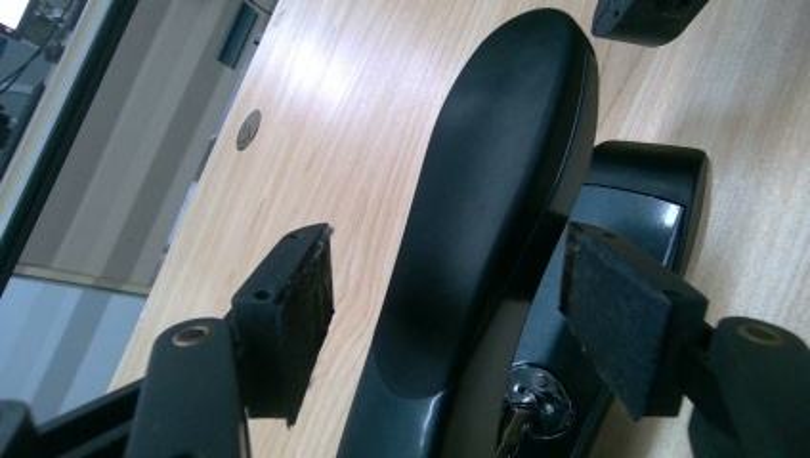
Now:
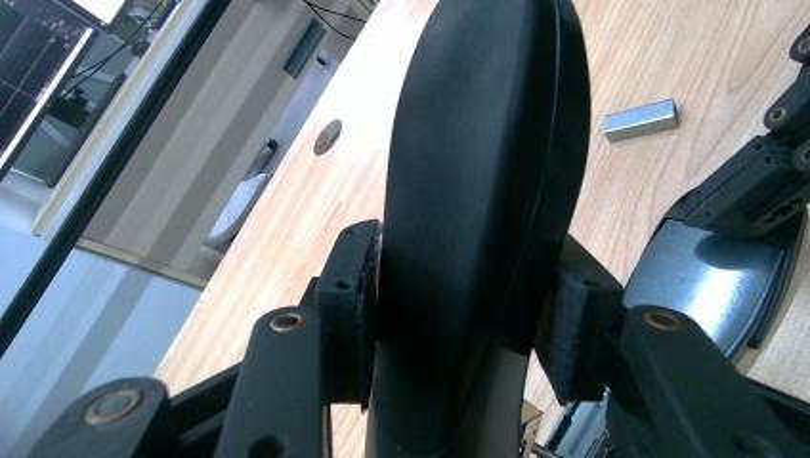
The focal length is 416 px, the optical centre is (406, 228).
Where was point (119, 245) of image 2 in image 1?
[68, 267]
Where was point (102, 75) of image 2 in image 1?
[19, 87]
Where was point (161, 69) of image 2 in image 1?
[77, 74]
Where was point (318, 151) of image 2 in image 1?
[241, 147]
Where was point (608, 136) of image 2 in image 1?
hidden
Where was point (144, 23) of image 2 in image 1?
[59, 25]
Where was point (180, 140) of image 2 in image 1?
[117, 148]
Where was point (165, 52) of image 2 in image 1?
[81, 54]
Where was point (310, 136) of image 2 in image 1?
[232, 131]
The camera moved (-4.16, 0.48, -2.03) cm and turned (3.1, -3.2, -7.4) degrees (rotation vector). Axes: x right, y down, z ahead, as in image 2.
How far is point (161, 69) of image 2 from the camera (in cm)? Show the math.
Same point in image 1: (77, 74)
Lens distortion: small
With the camera's turn undone = (77, 74) rotated by (-3.1, 3.2, 7.4) degrees = (139, 68)
Shift in x = 139 − 161 = -22 px
Pixels from centre = 139 − 406 = -267 px
Depth = (focal length × move right − pixels from centre × move ahead) ÷ shift = (416 × (-4.16) − (-267) × (-2.03)) ÷ (-22) = (-1730.56 − 542.01) ÷ (-22) = -2272.57 ÷ (-22) = 103.3 cm
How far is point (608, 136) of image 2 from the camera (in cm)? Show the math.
Same point in image 1: hidden, so can't triangulate
Depth by eye ≈ 23.7 cm
